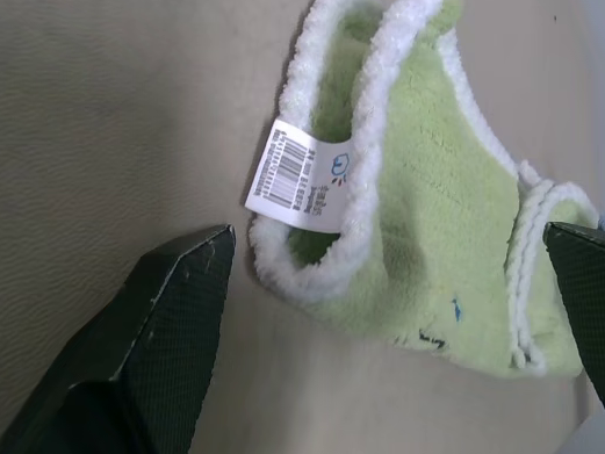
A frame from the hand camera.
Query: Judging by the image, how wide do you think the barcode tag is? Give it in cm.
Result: Roughly 2.2cm.
